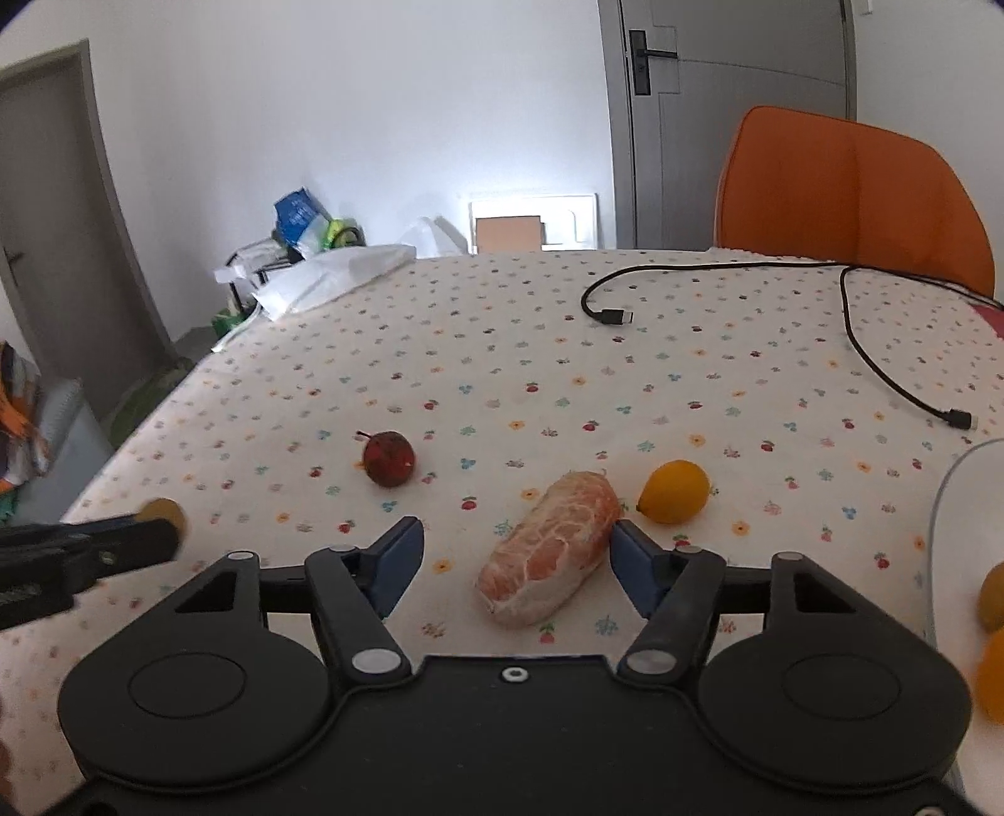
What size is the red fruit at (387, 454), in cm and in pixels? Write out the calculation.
Physical span ≈ 2.5 cm
Edges: (383, 432), (394, 486)
Apparent span = √((394 - 383)² + (486 - 432)²) = 55 px
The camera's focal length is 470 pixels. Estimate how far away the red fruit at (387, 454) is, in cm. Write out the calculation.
Distance = focal length · physical span / apparent span = 470 · 2.5 / 55 = 21.4 cm
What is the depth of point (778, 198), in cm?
49.5
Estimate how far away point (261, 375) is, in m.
0.32
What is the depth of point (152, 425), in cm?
28.2
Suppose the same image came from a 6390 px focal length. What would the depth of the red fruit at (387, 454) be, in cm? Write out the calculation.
Distance = focal length · physical span / apparent span = 6390 · 2.5 / 55 = 290.5 cm
